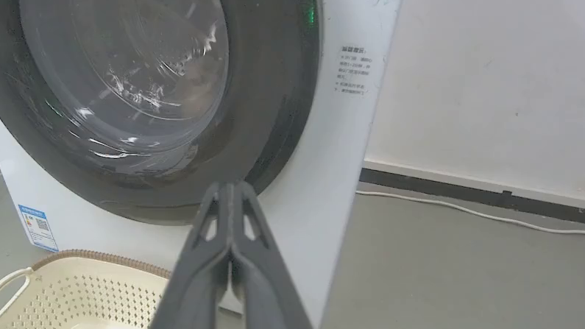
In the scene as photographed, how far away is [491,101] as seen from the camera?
35.57 inches

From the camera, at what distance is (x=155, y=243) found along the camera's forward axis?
0.572m

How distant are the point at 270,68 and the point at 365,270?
0.579 metres

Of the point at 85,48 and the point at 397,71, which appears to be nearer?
the point at 85,48

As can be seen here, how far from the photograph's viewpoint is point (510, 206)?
101.1 centimetres

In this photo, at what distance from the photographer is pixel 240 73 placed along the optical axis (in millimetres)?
359

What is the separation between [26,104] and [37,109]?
0.018 m

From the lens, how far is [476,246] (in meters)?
0.894

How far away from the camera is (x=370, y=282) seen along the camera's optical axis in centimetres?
77.0

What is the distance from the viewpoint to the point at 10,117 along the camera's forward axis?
462 millimetres

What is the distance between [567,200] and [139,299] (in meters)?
1.003

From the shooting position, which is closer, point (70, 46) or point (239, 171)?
point (239, 171)

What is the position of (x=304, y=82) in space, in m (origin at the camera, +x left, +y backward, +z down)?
(-0.009, -0.334, -0.074)

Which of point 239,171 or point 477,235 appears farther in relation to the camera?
point 477,235

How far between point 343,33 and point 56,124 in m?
0.407

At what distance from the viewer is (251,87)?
0.359m

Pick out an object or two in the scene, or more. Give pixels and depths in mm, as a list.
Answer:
- washer [243, 131]: 382 mm

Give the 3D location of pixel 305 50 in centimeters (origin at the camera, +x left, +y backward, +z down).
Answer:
(-1.0, -32.0, -9.8)
